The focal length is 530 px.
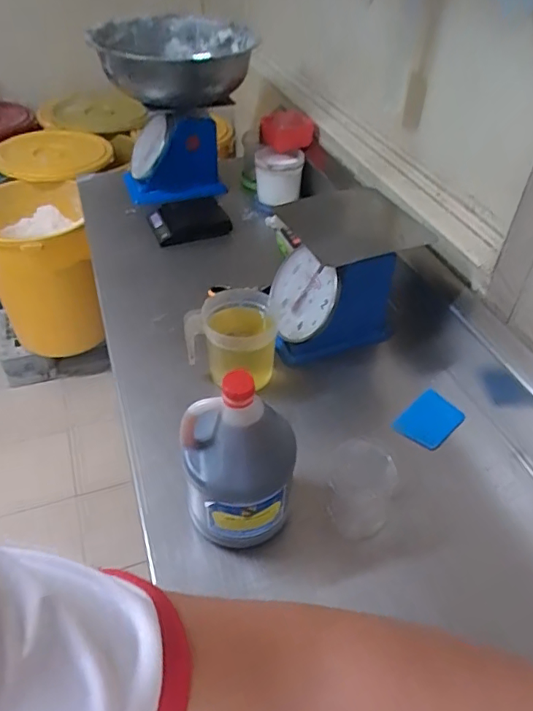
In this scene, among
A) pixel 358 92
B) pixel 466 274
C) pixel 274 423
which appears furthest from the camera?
pixel 358 92

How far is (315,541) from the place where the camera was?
2.613 feet

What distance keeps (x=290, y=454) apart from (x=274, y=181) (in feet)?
3.23

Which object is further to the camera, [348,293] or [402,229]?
[402,229]

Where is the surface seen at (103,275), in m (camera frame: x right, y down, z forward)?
(-0.447, -0.219, 1.457)

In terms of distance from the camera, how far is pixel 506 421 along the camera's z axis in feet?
3.11

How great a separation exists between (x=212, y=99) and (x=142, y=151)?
241 mm

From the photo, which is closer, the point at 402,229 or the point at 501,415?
the point at 501,415

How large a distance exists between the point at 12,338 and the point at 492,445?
179.0 centimetres

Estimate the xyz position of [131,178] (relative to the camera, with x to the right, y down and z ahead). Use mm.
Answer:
(-389, -509, 1528)

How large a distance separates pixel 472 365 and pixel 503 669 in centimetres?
77.5

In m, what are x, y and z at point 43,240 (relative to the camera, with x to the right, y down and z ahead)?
(-0.695, -0.358, 1.655)

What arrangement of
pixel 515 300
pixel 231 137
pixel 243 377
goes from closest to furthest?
pixel 243 377 → pixel 515 300 → pixel 231 137

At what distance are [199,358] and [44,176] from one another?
1.45m

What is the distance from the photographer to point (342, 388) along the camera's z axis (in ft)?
3.37

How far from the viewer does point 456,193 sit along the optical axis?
110.4 cm

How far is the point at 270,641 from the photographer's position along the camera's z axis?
271mm

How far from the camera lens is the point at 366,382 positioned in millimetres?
1054

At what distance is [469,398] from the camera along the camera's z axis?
39.11 inches

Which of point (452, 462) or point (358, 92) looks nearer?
point (452, 462)

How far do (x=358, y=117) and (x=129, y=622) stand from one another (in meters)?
1.40

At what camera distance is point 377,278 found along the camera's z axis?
0.99m

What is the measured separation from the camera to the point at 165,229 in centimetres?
139.1
